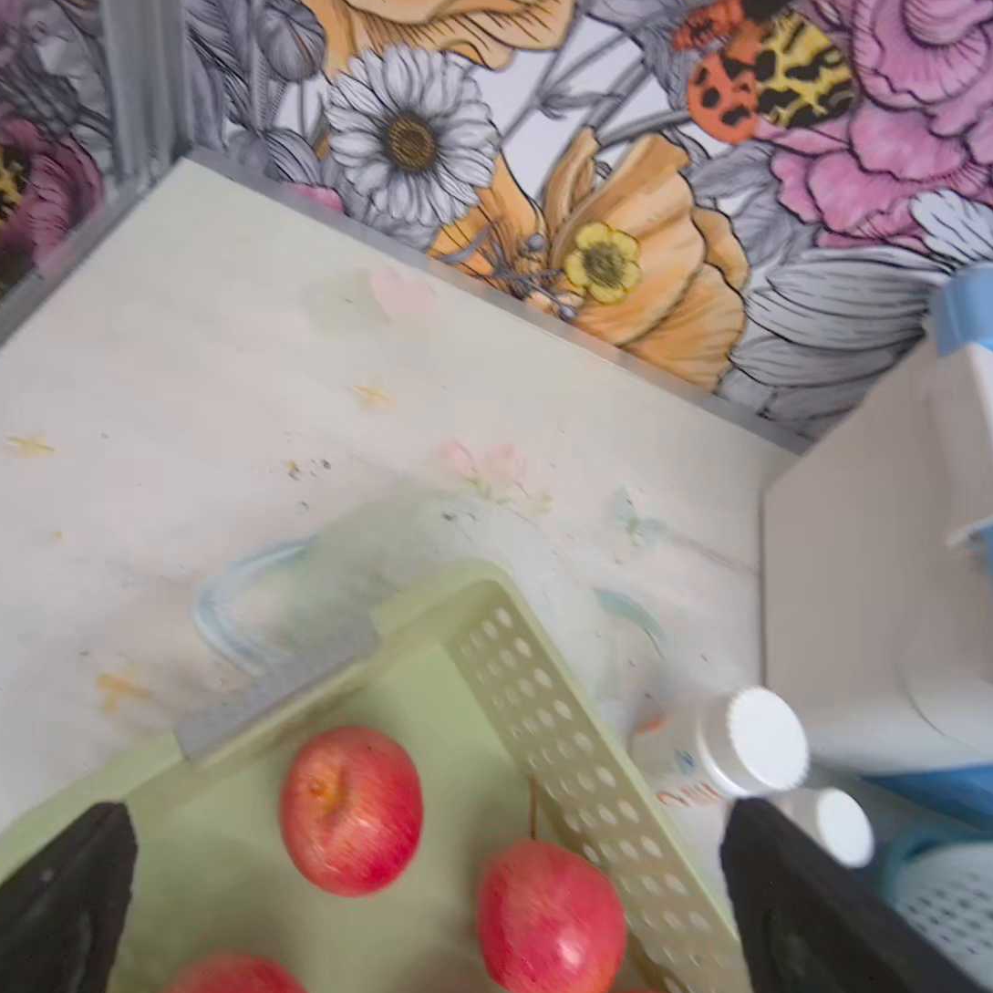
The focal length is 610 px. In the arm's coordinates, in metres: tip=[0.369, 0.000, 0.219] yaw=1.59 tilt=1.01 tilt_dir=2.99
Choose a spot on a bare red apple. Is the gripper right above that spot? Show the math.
Bare red apple: at (549, 903)
Where the gripper would land: (326, 855)
Offset right in the image ≈ 0.089 m
Offset up in the image ≈ -0.016 m
Image right, in the arm's axes = (cos(yaw), sin(yaw)) = (cos(1.59), sin(1.59)) = (-0.019, 1.000)
Image up, in the arm's axes = (-sin(yaw), cos(yaw)) = (-1.000, -0.019)
Move = offset right × image right + offset up × image up = 0.089 × (-0.019, 1.000) + (-0.016) × (-1.000, -0.019) = (0.014, 0.089) m
Goal = tip + move = (0.369, 0.000) + (0.014, 0.089) = (0.383, 0.089) m
Distance to move = √(0.014² + 0.089²) = 0.090 m
Lined up (within 0.02 m)? 0.090 ≥ 0.02, so no
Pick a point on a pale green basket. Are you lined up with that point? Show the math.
Pale green basket: at (458, 678)
Where the gripper would land: (326, 855)
Offset right in the image ≈ 0.069 m
Offset up in the image ≈ 0.078 m
Image right, in the arm's axes = (cos(yaw), sin(yaw)) = (cos(1.59), sin(1.59)) = (-0.019, 1.000)
Image up, in the arm's axes = (-sin(yaw), cos(yaw)) = (-1.000, -0.019)
Move = offset right × image right + offset up × image up = 0.069 × (-0.019, 1.000) + 0.078 × (-1.000, -0.019) = (-0.079, 0.068) m
Goal = tip + move = (0.369, 0.000) + (-0.079, 0.068) = (0.290, 0.068) m
Distance to move = √((-0.079)² + 0.068²) = 0.104 m
Lined up (within 0.02 m)? 0.104 ≥ 0.02, so no
